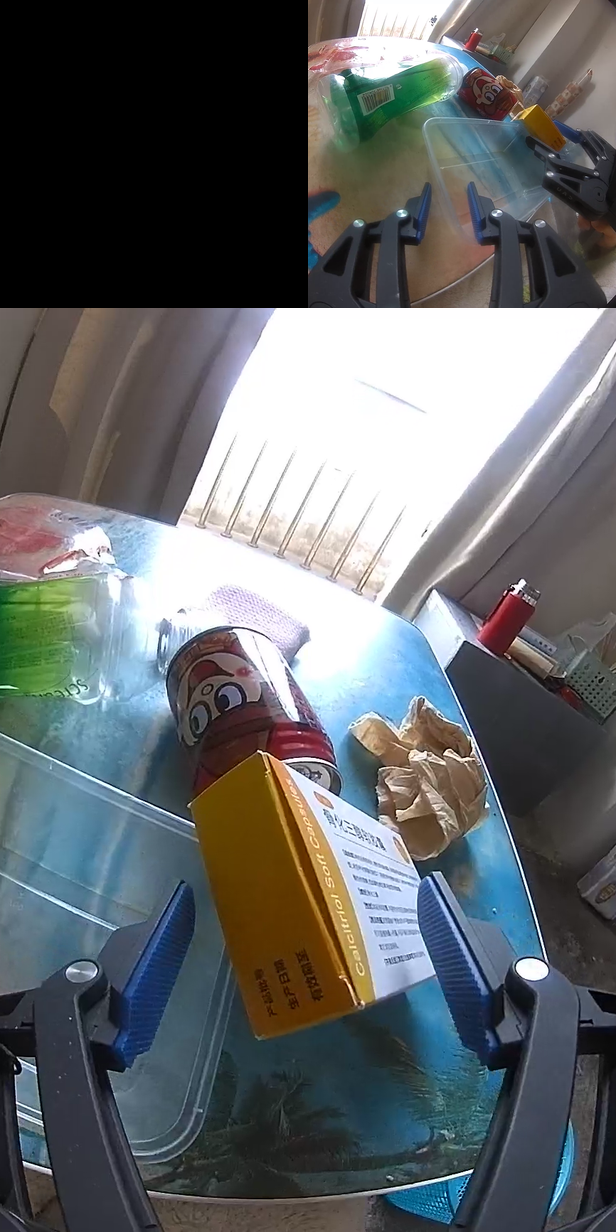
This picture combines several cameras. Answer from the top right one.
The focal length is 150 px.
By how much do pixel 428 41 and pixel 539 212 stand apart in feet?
4.564

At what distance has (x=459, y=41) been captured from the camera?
0.991m

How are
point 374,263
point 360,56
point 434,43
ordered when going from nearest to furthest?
point 374,263 → point 360,56 → point 434,43

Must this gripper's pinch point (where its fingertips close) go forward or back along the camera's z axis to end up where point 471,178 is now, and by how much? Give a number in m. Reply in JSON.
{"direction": "forward", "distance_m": 0.035}

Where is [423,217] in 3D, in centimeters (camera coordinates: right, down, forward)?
(-2.3, 3.9, 8.1)

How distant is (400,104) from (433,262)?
0.466 ft

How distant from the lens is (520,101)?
0.311 m

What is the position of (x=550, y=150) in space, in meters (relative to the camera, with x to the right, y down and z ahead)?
(0.108, -0.003, 0.154)

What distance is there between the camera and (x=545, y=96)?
4.793ft

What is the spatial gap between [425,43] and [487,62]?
0.795 metres

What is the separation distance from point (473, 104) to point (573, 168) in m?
0.173

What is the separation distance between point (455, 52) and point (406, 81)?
1.461 ft

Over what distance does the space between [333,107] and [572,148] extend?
5.510 ft

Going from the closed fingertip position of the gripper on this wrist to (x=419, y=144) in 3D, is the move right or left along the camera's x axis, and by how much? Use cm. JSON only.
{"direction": "left", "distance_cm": 3.6}

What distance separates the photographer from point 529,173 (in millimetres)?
228

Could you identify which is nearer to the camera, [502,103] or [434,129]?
[434,129]

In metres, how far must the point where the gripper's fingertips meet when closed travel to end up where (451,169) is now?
0.031

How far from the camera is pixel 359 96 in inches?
2.94

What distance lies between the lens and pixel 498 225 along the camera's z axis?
0.074 metres

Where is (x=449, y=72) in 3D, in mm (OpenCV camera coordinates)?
(-14, -101, 161)

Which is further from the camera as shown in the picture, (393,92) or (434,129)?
(434,129)

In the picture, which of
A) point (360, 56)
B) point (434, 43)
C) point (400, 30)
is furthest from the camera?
point (400, 30)

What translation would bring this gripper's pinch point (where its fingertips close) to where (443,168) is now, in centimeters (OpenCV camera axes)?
(-0.9, -1.6, 2.3)

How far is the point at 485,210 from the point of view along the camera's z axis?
0.293ft

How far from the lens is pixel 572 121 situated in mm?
1338

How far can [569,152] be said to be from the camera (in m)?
1.224

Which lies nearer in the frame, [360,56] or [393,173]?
[393,173]
